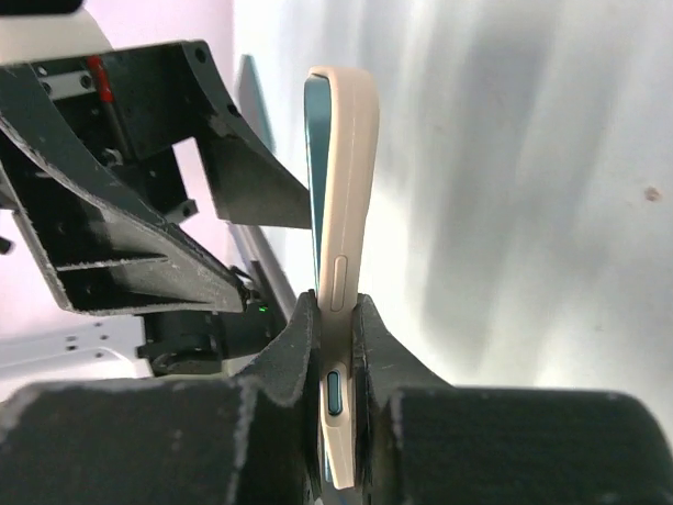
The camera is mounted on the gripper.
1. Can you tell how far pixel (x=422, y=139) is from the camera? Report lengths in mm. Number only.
220
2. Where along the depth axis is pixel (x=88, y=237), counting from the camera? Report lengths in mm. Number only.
184
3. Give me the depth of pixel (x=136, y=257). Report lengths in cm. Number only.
17.6
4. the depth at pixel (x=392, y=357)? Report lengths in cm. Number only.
8.9
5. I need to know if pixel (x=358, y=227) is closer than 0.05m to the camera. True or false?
false
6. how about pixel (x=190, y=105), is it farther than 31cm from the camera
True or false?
false
